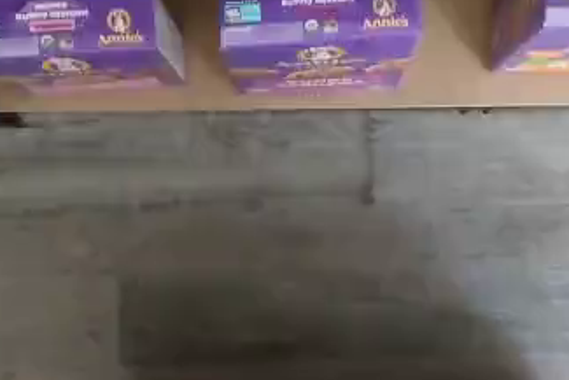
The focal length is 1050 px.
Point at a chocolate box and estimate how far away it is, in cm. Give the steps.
Position in the image: (347, 30)
Edges: (221, 33), (420, 30)
Size in pixels = sqrt((420 - 221)^2 + (33 - 30)^2) = 199 px
Real size: about 13.6 cm
Distance from the camera = focal length * real size / size in pixels = 1050 * 13.6 / 199 = 71.8 cm
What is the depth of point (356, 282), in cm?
99.0
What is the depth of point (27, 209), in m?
1.001
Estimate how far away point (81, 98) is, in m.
0.935
